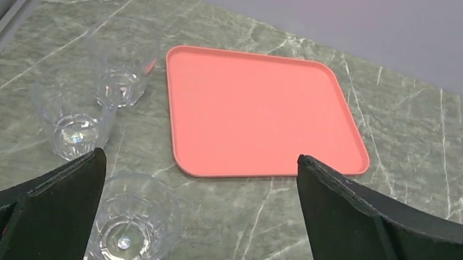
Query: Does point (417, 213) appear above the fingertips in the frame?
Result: no
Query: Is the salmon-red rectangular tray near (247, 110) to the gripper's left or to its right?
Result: right
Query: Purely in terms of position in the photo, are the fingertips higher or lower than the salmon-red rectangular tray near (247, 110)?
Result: lower
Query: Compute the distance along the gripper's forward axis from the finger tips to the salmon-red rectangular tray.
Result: around 25 cm
